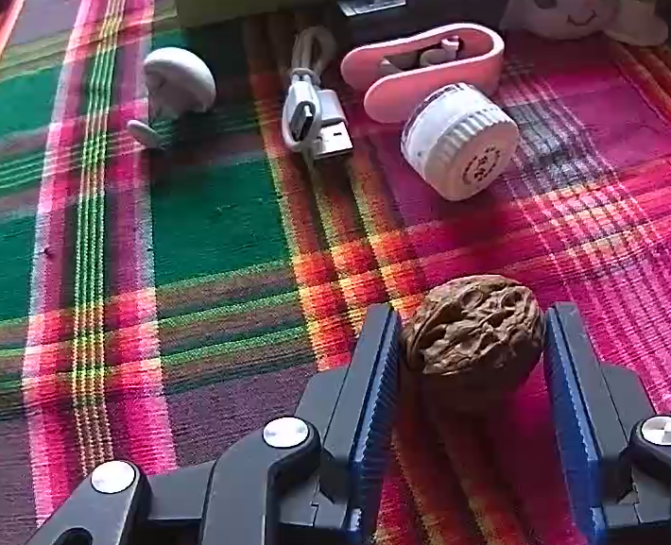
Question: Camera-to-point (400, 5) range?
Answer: 17.6 cm

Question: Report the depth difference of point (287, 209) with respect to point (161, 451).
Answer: 3.4 cm

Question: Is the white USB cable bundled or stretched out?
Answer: Bundled

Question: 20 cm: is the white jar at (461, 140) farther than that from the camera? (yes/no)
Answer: no

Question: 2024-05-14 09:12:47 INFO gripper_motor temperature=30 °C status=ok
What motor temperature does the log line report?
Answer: 30 °C

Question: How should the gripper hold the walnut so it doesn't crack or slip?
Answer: Gently but firmly, by its sides

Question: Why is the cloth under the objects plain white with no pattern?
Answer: The cloth isn't plain white; it has a colourful plaid pattern.

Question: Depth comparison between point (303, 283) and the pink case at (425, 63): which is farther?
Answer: the pink case at (425, 63)

